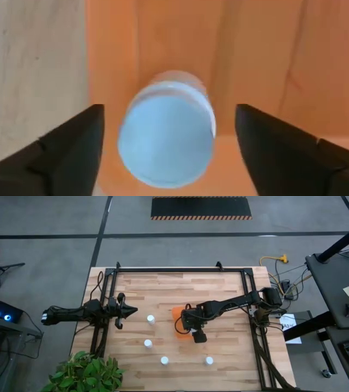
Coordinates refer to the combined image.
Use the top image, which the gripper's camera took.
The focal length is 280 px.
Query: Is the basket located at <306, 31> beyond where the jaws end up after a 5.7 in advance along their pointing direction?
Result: no
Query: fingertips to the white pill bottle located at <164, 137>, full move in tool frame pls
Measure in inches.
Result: 0.2 in to the left, 0.1 in down and 0.4 in back
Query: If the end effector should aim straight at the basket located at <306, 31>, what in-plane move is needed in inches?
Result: 3.1 in to the right and 0.8 in up
